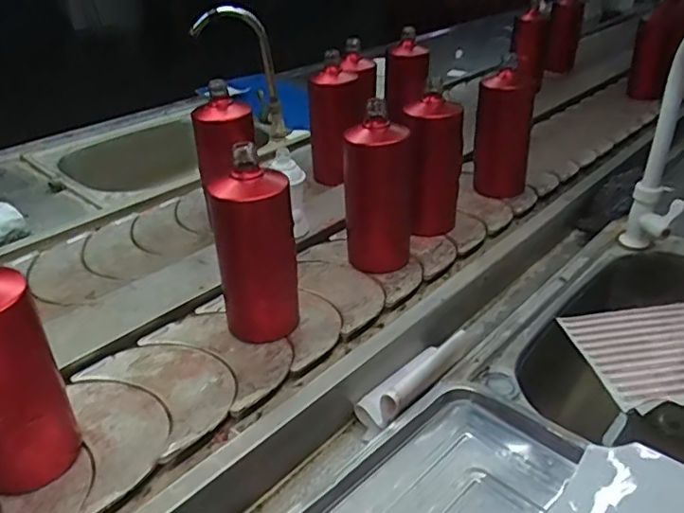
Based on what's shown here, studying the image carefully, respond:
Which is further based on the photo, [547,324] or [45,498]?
[547,324]

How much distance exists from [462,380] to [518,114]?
18.25 inches

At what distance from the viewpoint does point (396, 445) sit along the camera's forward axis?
547 millimetres

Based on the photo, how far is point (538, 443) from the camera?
53.4 cm

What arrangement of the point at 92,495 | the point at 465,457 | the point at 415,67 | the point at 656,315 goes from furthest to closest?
the point at 415,67 → the point at 656,315 → the point at 465,457 → the point at 92,495

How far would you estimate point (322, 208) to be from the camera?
1059 millimetres

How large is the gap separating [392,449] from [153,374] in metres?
0.259

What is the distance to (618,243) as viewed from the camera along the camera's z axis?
87.9cm

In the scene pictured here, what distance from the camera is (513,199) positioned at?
37.81 inches

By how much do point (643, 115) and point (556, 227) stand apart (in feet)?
2.054

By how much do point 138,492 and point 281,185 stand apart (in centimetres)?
31.0

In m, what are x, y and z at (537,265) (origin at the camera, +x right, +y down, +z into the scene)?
(0.285, 0.013, 0.860)

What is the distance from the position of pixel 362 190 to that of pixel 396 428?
1.002 ft

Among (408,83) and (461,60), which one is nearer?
(408,83)

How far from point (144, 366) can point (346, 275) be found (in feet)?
0.907

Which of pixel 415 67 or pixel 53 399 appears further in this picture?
pixel 415 67

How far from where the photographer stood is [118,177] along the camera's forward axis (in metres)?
1.325

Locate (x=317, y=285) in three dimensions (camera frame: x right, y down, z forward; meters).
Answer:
(-0.031, 0.037, 0.758)

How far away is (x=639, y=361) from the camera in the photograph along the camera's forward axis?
0.650m

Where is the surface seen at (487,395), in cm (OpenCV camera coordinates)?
(14.4, 13.8, 58.6)

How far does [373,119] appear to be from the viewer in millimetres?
709

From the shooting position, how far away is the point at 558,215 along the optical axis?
3.041ft

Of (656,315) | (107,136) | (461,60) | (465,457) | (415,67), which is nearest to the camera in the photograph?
(465,457)
